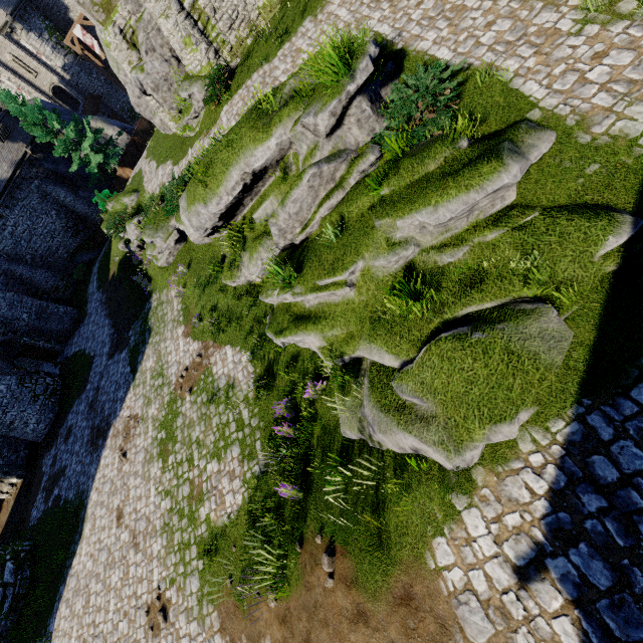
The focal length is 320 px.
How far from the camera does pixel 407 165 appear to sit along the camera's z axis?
21.6ft

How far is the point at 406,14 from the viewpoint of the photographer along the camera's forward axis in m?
9.02

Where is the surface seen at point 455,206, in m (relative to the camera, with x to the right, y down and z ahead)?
(2.31, -1.98, 5.54)

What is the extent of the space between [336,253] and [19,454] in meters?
30.2

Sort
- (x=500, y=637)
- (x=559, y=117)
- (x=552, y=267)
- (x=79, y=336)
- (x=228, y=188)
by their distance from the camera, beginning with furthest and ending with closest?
(x=79, y=336) > (x=228, y=188) > (x=559, y=117) > (x=552, y=267) > (x=500, y=637)

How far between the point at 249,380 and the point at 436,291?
7860 millimetres

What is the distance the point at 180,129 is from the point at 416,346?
817 inches

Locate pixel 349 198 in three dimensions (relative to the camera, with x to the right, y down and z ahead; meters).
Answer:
(0.66, -2.95, 7.71)

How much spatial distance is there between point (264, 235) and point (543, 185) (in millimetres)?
8212

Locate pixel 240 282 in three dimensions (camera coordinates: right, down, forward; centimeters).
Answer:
(-340, -163, 1352)

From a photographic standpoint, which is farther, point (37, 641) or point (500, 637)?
point (37, 641)

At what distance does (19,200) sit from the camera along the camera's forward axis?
29781mm

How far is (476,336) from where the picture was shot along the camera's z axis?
4.97 m

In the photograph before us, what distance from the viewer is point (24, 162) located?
2900cm

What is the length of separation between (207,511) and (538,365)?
10590mm

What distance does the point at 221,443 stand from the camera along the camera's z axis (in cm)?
1126

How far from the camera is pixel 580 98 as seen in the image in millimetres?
5680

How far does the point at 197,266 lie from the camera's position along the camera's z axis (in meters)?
16.0

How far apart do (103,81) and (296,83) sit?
48.4m

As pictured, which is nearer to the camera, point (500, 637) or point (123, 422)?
point (500, 637)

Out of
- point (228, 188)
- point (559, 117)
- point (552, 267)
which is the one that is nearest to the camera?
point (552, 267)

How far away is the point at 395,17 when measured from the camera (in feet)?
30.4

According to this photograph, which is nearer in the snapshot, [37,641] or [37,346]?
[37,641]
